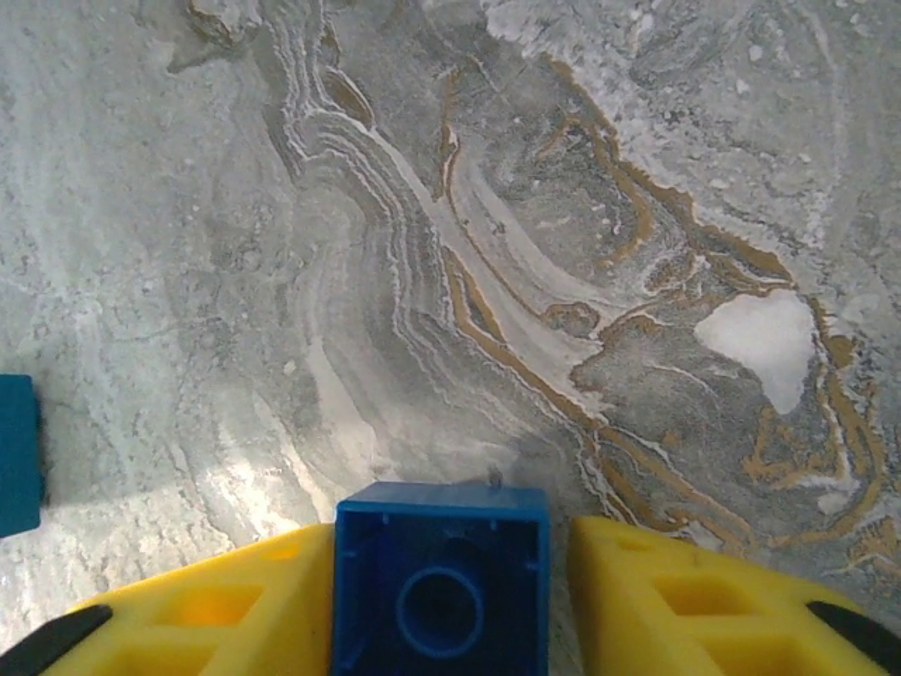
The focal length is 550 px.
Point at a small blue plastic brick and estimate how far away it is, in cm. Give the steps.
Pixel: (442, 566)
Edges: (335, 579), (548, 579)
Apparent size = 548 - 335 = 213 px
Real size ~ 3.2 cm
Depth = focal length * real size / apparent size = 550 * 3.2 / 213 = 8.3 cm
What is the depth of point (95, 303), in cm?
12.0
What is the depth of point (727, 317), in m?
0.099
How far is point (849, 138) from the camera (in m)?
0.098
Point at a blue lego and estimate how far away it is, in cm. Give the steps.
Pixel: (20, 414)
Edges: (21, 375), (21, 531)
Apparent size = 531 - 375 = 156 px
Real size ~ 3.1 cm
Depth = focal length * real size / apparent size = 550 * 3.1 / 156 = 10.9 cm
